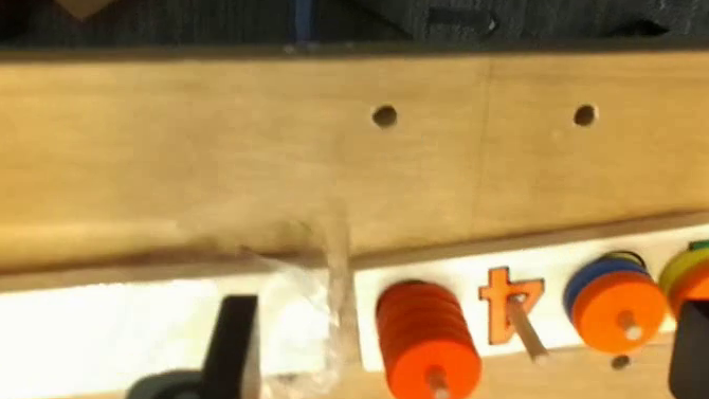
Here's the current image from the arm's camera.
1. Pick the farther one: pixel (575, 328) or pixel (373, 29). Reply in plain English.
Of pixel (575, 328) and pixel (373, 29), the more remote from the camera is pixel (373, 29).
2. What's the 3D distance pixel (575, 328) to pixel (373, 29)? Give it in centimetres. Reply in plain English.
Taking depth into account, pixel (575, 328) and pixel (373, 29) are 104.1 centimeters apart.
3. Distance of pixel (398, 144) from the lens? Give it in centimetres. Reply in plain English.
The camera sees pixel (398, 144) at a depth of 32.7 centimeters.
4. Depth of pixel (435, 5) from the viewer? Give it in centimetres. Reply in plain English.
In camera coordinates, pixel (435, 5) has a depth of 131.7 centimeters.
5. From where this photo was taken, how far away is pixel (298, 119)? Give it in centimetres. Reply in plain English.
The photo places pixel (298, 119) at a depth of 31.6 centimeters.
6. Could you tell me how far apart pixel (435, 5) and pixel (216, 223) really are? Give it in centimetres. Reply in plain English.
In the real scene, pixel (435, 5) and pixel (216, 223) are separated by 105.8 centimeters, point to point.
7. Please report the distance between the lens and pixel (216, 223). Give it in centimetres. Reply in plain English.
Along the camera's viewing axis, pixel (216, 223) is 33.3 centimeters out.
